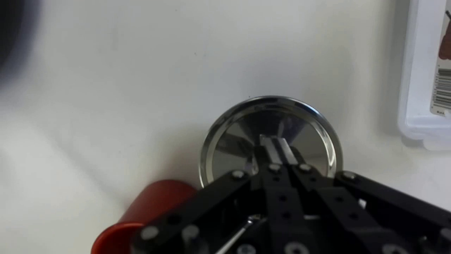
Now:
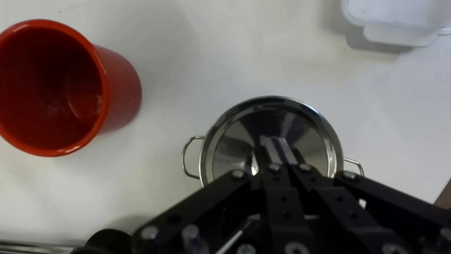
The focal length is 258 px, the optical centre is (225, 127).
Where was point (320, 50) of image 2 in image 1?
[372, 151]
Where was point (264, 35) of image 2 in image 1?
hidden
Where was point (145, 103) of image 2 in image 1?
hidden
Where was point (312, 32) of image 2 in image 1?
[362, 136]
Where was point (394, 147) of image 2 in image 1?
out of view
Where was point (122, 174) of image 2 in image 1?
out of view
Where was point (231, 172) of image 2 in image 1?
on the gripper
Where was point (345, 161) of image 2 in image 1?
hidden
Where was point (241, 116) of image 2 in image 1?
moved
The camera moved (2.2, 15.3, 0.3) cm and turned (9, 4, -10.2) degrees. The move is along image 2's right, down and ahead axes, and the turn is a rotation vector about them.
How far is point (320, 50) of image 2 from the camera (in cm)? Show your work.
Same point in image 1: (372, 151)
Lens distortion: small
Corrected for the turn = (372, 151) rotated by (-9, -4, 10.2) degrees = (344, 215)
Shift in y = 215 − 50 = 165 px
Pixels from centre = 215 − 127 = 88 px
Depth = (focal length × move down − pixels from centre × move ahead) / shift = (258 × 15.3 − 88 × 0.3) / 165 = (3947.4 − 26.4) / 165 = 3921 / 165 = 23.8 cm
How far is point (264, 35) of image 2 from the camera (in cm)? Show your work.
Same point in image 1: hidden, so can't triangulate
Estimated depth ≈ 24.0 cm
